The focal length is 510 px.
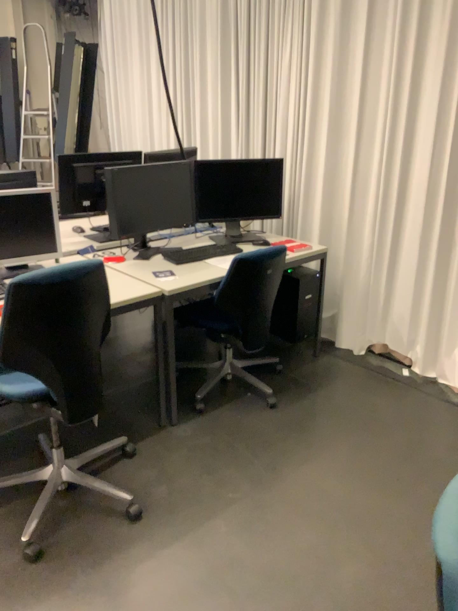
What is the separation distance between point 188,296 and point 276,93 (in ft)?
5.20

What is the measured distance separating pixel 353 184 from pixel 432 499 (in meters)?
1.81

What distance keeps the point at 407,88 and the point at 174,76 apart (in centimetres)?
208

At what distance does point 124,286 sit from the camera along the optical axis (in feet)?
7.66

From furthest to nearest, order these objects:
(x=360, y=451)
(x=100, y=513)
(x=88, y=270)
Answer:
(x=360, y=451)
(x=100, y=513)
(x=88, y=270)

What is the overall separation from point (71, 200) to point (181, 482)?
5.89 ft

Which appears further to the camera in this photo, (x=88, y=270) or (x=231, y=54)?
(x=231, y=54)

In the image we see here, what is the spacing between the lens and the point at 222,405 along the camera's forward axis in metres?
2.77

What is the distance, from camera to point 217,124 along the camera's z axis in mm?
3859

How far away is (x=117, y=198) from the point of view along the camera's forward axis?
2674mm

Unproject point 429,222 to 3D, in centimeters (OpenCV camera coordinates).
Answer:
(109, -42, 277)

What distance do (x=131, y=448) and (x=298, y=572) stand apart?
964mm

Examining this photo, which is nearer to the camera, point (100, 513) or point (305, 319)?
point (100, 513)

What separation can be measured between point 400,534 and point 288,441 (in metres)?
0.68

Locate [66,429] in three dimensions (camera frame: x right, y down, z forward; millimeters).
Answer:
(-763, 619, 2422)

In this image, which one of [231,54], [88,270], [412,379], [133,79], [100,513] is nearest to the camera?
[88,270]

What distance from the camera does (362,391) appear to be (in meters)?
2.92

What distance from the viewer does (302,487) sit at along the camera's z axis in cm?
217

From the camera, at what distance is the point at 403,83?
2707 mm

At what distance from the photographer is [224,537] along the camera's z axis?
190 cm

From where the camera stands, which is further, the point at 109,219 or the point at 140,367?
the point at 140,367

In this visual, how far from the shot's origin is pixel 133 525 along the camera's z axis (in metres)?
1.95

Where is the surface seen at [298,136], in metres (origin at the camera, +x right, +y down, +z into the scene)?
(0.45, -1.04, 3.28)
